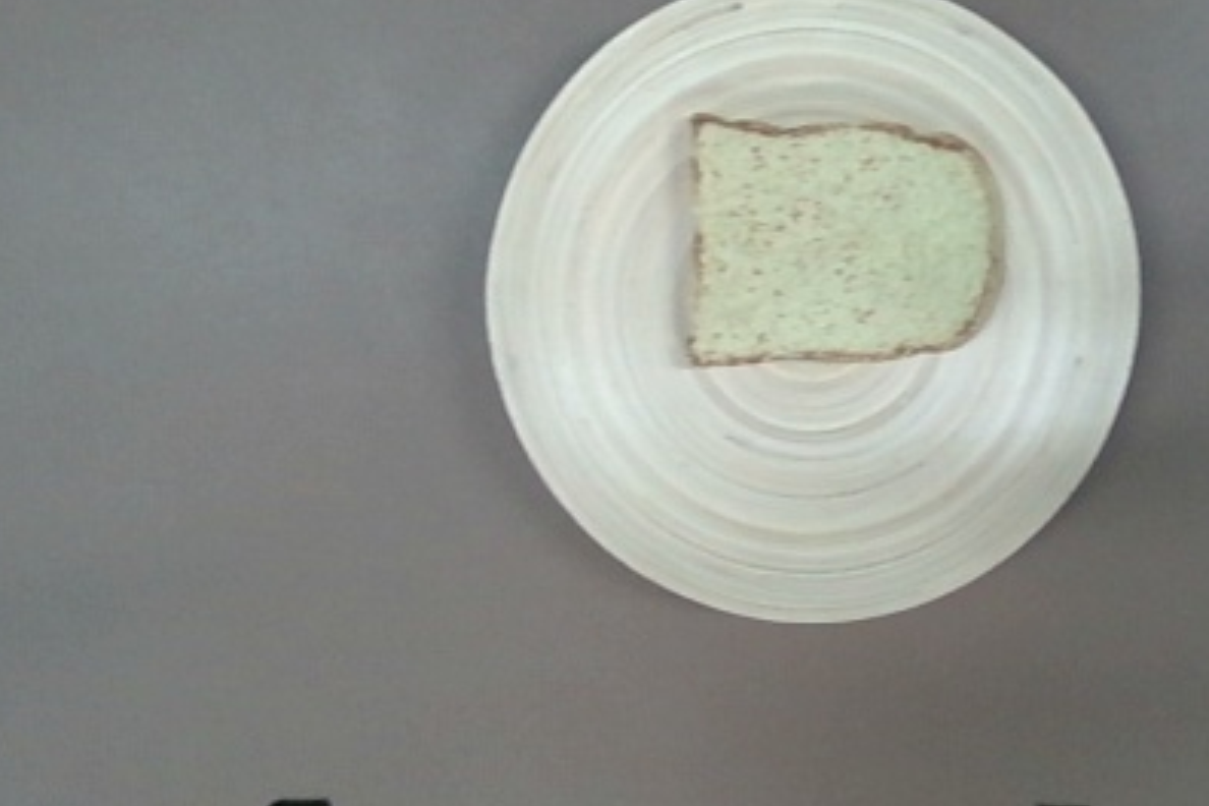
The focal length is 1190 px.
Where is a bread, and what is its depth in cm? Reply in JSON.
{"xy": [847, 239], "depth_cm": 55.3}
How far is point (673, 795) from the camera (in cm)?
63.4
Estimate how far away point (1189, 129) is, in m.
0.575
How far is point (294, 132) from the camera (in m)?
0.577
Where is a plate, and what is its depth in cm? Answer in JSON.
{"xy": [798, 493], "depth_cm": 58.8}
